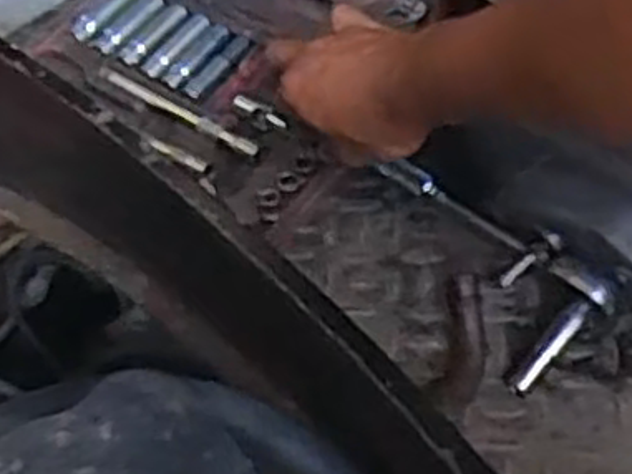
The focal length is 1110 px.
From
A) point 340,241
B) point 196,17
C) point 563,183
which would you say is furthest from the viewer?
point 196,17

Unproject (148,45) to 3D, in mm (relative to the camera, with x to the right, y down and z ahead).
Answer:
(-125, -143, 815)

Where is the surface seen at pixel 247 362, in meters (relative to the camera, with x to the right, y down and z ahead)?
(-0.040, 0.073, 0.662)

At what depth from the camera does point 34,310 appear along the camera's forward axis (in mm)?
792

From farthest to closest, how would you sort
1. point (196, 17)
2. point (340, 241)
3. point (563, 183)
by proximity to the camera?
1. point (196, 17)
2. point (340, 241)
3. point (563, 183)

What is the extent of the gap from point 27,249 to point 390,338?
28.5 centimetres

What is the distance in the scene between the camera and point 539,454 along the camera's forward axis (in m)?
0.624

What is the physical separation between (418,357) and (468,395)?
3.6 cm

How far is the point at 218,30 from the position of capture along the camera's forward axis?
2.686 ft

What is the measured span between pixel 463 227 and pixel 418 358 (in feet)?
0.331

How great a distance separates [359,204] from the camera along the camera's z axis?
74.5cm

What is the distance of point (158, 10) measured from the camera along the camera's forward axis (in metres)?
0.840

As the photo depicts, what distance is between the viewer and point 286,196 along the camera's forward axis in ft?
2.333

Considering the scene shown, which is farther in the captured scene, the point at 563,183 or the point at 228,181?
the point at 228,181

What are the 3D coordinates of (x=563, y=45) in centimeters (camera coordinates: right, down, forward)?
(10.5, -8.2, 48.1)

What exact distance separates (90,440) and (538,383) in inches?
10.90

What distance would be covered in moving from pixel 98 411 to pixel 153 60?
1.258 feet

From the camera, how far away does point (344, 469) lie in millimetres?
565

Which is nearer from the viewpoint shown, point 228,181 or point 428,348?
point 428,348

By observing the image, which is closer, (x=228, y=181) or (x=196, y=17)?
(x=228, y=181)

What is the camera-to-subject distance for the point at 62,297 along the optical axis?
79.2 cm

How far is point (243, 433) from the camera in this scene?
0.571 meters

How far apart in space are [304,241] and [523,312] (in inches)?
5.74
